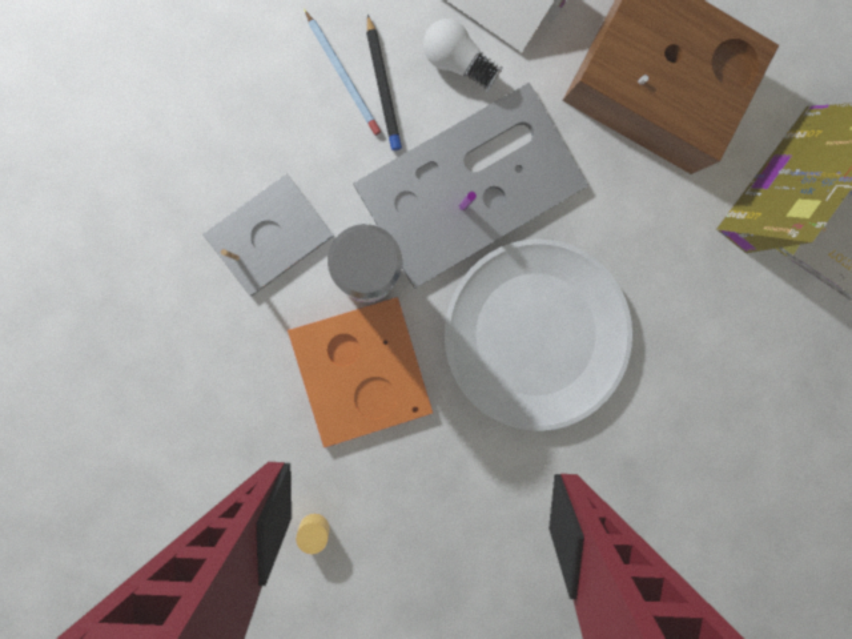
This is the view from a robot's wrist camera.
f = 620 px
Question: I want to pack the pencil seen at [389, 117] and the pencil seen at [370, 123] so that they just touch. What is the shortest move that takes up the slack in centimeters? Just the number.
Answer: 0.5

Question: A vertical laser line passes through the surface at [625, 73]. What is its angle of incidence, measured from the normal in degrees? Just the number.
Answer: 0

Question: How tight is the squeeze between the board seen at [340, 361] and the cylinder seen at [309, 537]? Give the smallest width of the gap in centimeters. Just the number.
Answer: 6.2

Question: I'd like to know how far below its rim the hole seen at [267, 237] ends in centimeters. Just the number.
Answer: 0.4

